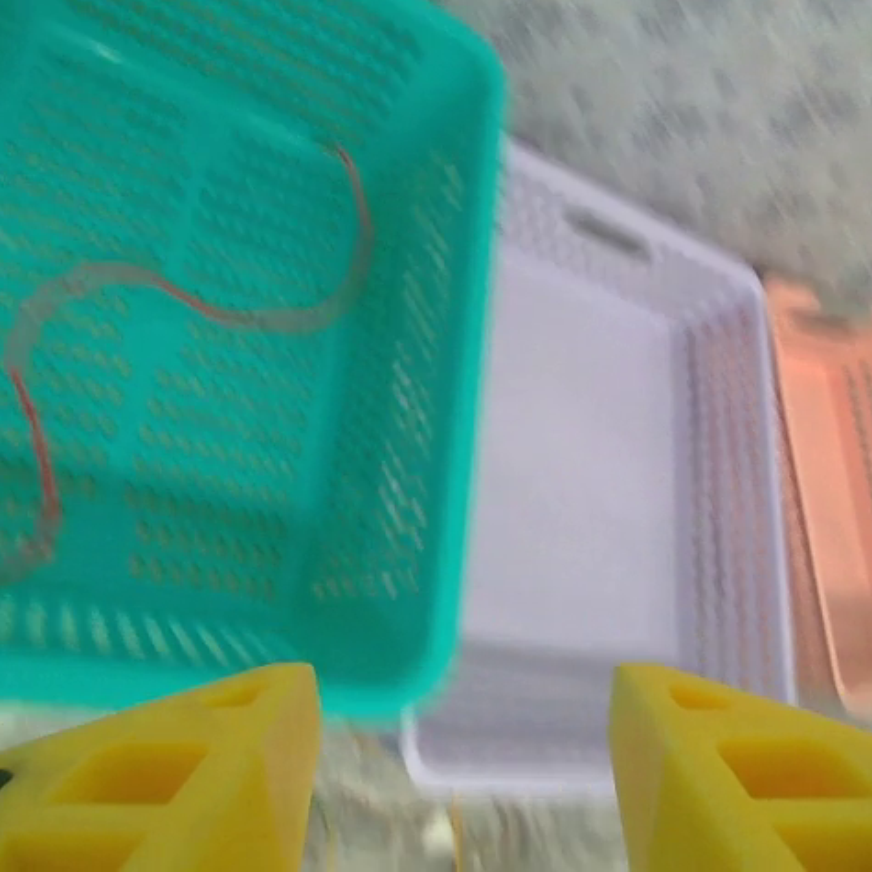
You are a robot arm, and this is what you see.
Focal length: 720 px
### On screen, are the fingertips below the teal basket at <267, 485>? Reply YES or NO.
YES.

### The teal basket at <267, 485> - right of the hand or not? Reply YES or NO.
NO.

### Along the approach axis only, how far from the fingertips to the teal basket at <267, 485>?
25 cm.

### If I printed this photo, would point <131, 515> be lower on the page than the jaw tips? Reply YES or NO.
NO.

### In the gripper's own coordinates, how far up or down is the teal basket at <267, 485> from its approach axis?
Down 11 cm.

